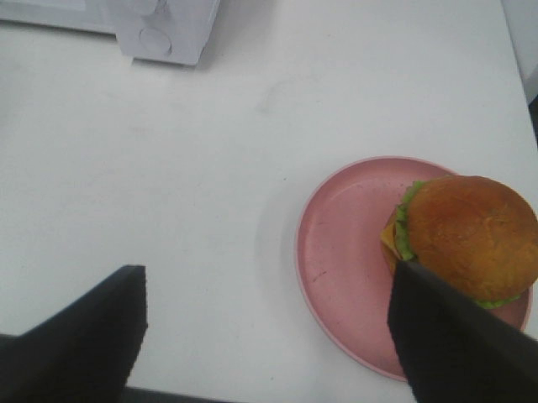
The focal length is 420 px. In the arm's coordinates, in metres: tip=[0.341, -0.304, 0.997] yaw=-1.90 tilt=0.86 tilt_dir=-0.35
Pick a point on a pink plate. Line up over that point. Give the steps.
Pink plate: at (345, 253)
Going straight down, the gripper lands at: (251, 373)
Error right in the image ≈ 0.088 m
Error up in the image ≈ 0.104 m
Image right, in the arm's axes = (cos(yaw), sin(yaw)) = (cos(-1.90), sin(-1.90)) = (-0.323, -0.946)
Image up, in the arm's axes = (-sin(yaw), cos(yaw)) = (0.946, -0.323)
Move = error right · image right + error up · image up = 0.088 · (-0.323, -0.946) + 0.104 · (0.946, -0.323) = (0.070, -0.117) m
Goal = tip + move = (0.341, -0.304) + (0.070, -0.117) = (0.411, -0.421) m
Length of the move = √(0.070² + (-0.117)²) = 0.136 m
Already lined up (within 0.02 m)? 0.136 ≥ 0.02, so no
